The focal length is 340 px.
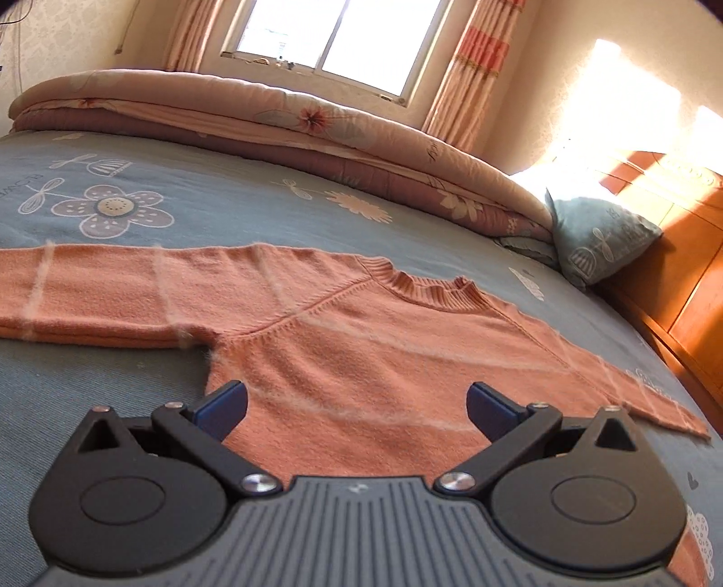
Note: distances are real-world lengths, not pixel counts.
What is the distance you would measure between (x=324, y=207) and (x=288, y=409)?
1.482 ft

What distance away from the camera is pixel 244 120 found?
0.721m

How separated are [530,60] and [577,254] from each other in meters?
1.975

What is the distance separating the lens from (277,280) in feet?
1.016

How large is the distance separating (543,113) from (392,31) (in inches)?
48.61

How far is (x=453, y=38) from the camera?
5.988 ft

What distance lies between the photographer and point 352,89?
79.76 inches

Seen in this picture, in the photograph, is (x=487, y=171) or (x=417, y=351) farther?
(x=487, y=171)

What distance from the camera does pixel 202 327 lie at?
0.201 m

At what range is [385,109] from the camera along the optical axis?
6.953 feet

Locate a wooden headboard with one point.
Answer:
[678,270]

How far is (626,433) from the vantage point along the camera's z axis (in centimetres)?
6.2

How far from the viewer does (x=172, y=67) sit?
1.589 metres

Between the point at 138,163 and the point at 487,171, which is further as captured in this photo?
the point at 487,171

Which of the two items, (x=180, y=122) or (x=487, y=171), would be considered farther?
(x=487, y=171)

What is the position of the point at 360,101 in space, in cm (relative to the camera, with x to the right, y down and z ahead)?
(2.3, -144.0, 207.6)

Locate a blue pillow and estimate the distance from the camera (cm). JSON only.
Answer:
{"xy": [596, 239], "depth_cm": 84.6}

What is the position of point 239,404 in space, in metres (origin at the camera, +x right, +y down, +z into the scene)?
(-0.048, 0.041, 0.128)

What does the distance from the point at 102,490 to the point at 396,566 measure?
5.6 centimetres
